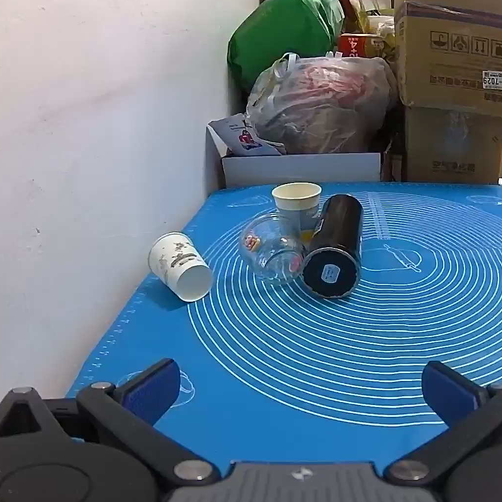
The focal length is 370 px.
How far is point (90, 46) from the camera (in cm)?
34.6
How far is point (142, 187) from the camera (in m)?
0.526
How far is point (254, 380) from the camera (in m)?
0.332
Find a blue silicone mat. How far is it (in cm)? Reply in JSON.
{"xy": [399, 347], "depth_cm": 35.7}
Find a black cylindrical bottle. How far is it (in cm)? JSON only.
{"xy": [334, 246], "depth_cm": 40.8}
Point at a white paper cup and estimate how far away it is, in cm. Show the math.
Position in the image: (180, 266)
Opposite edges: (164, 284), (197, 251)
Size in the image = sqrt((197 - 164)**2 + (284 - 251)**2) = 47 px
True size ~ 5.8 cm
Depth = focal length * true size / size in the image = 370 * 5.8 / 47 = 45.7 cm
